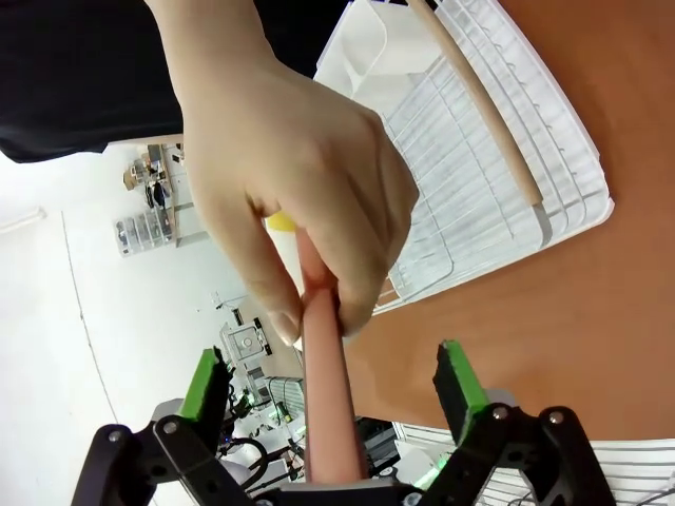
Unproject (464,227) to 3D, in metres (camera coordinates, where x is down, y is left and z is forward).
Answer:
(-0.046, -0.170, 0.496)

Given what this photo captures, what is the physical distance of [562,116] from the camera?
31.9cm

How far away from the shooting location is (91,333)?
4331 millimetres

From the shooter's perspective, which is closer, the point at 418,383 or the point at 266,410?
the point at 418,383

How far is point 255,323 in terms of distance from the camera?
2442 millimetres

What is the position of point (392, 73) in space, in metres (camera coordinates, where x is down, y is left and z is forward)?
(-0.208, -0.061, 0.388)

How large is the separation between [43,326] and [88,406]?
4.058 ft

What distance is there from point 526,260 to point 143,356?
5170 millimetres

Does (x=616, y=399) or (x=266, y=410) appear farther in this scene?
(x=266, y=410)

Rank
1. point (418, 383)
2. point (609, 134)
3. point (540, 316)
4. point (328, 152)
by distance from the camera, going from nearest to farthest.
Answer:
1. point (328, 152)
2. point (609, 134)
3. point (540, 316)
4. point (418, 383)

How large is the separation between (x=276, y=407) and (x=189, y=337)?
2.851 meters

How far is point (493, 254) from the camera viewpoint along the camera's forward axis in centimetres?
46.3

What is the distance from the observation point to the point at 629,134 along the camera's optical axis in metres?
0.268

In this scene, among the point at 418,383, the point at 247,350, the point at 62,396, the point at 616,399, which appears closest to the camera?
the point at 616,399

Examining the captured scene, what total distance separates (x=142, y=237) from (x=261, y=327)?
346.8 centimetres

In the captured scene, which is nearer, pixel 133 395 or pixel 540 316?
pixel 540 316

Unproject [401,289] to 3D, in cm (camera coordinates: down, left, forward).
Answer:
(4.9, -11.0, 65.7)

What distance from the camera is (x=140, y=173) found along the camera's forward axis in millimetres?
4826

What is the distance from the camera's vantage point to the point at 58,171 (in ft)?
13.271

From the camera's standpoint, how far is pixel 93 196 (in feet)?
15.818

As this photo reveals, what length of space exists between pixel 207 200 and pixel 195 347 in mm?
5231

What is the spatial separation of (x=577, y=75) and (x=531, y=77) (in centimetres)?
5.3

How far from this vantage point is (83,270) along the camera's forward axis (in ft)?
14.700
